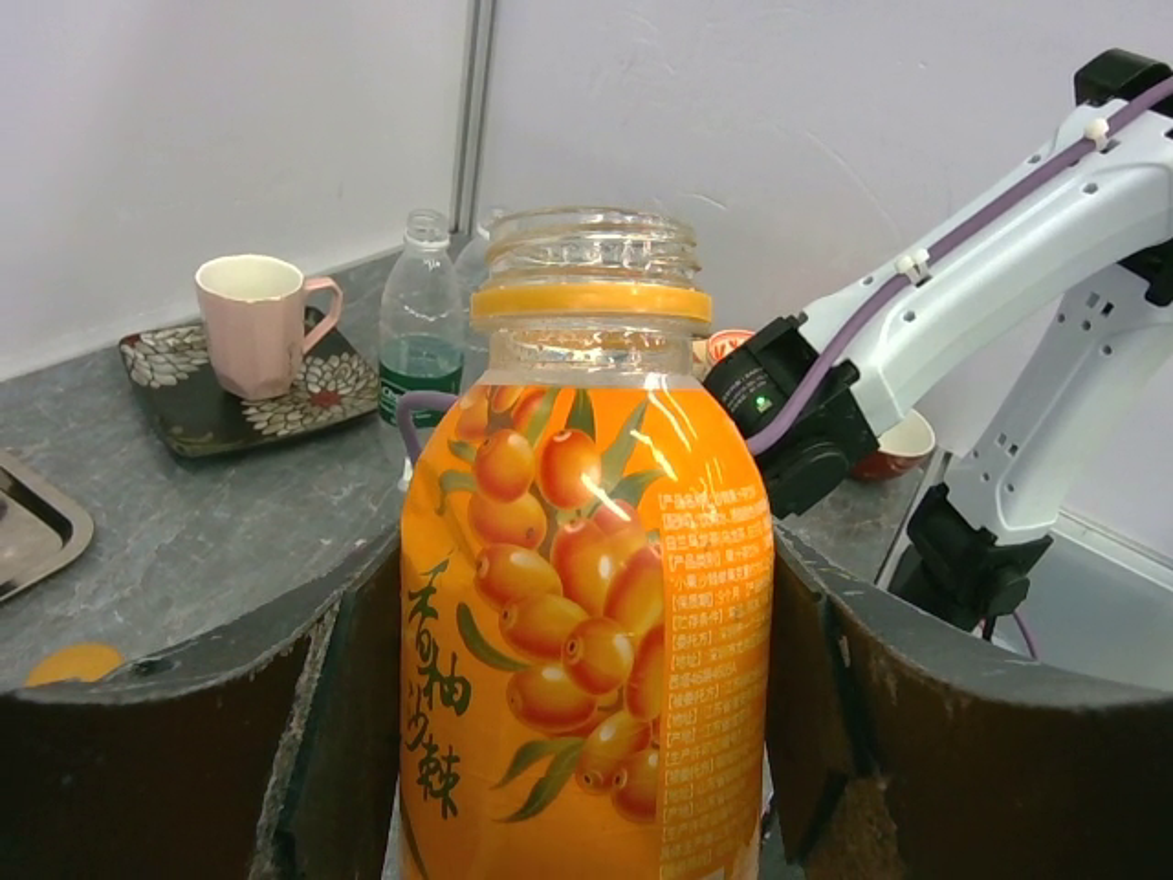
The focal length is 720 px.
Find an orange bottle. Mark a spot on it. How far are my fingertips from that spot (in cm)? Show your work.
Where the fingertips would meet: pixel (589, 532), depth ≈ 14.9 cm
Orange bottle: pixel (589, 539), depth ≈ 9.6 cm
Ahead = object depth - fingertip depth = 9.6 - 14.9 = -5.3 cm
Right of the fingertips ≈ 0.1 cm
Down from the fingertips ≈ -0.6 cm
Straight-line distance = √(ahead² + right² + down²) = √((-5.3)² + 0.1² + (-0.6)²) = 5.3 cm
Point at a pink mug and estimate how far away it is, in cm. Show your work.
Pixel: (253, 294)
Edge pixels: (262, 255), (288, 392)
Apparent size = √((288 - 262)² + (392 - 255)²) = 139 px
Physical size ≈ 12.2 cm
Depth = focal length × physical size / apparent size = 720 × 12.2 / 139 = 63.2 cm
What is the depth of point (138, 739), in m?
0.051
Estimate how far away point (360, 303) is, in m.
0.832
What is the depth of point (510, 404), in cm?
10.5
